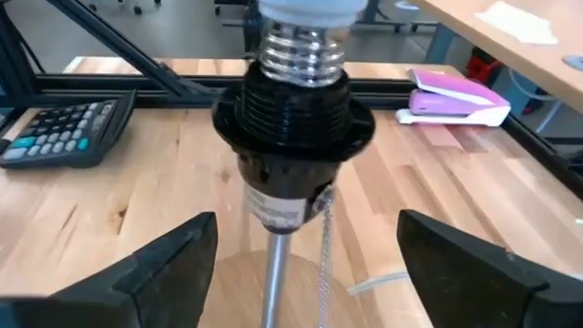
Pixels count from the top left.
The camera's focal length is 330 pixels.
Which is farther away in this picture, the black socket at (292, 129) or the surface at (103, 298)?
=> The black socket at (292, 129)
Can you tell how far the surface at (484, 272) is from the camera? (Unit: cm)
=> 6.9cm
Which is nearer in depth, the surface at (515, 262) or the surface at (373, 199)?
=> The surface at (515, 262)
